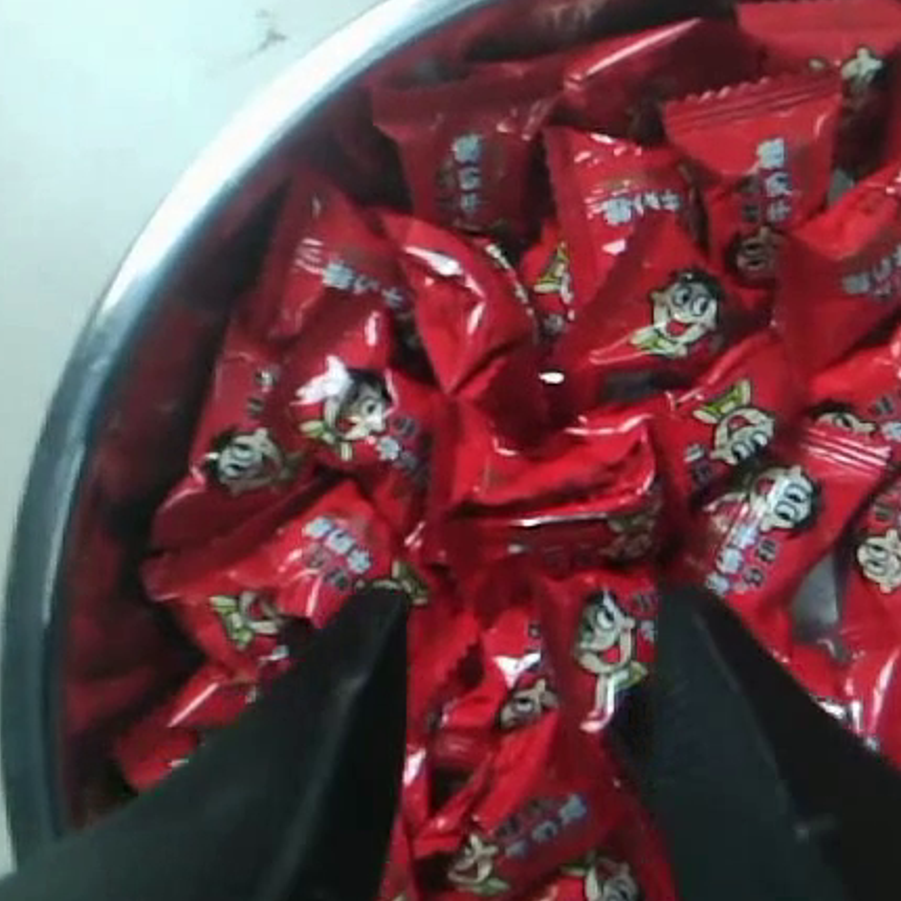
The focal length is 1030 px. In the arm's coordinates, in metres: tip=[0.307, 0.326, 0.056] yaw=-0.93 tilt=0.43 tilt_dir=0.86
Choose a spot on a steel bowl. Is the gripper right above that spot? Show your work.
Steel bowl: at (86, 656)
Going straight down, the gripper lands at: (552, 611)
Offset right in the image ≈ -0.076 m
Offset up in the image ≈ -0.011 m
Image right, in the arm's axes = (cos(yaw), sin(yaw)) = (cos(-0.93), sin(-0.93)) = (0.598, -0.802)
Image up, in the arm's axes = (-sin(yaw), cos(yaw)) = (0.802, 0.598)
Move = offset right × image right + offset up × image up = -0.076 × (0.598, -0.802) + (-0.011) × (0.802, 0.598) = (-0.054, 0.054) m
Target = tip + move = (0.307, 0.326) + (-0.054, 0.054) = (0.253, 0.380) m
Distance to move = √((-0.054)² + 0.054²) = 0.076 m
Lined up (within 0.02 m)? 0.076 ≥ 0.02, so no
